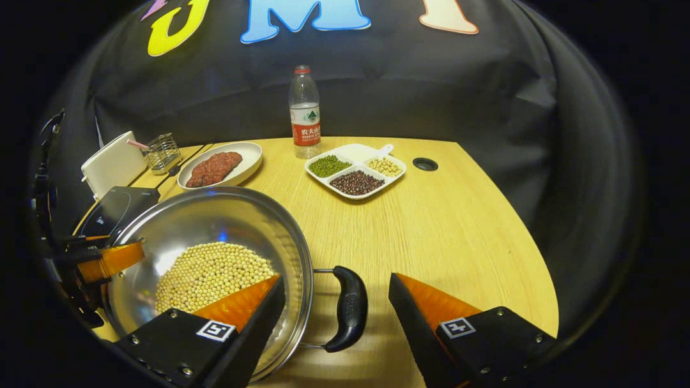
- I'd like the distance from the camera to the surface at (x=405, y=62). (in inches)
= 15.5
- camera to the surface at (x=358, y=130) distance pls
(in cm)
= 53.3
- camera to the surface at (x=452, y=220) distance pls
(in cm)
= 27.6
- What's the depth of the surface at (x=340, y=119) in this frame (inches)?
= 20.2
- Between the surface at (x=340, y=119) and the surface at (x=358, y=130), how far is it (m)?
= 0.059
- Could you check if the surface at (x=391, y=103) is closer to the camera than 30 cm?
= No.
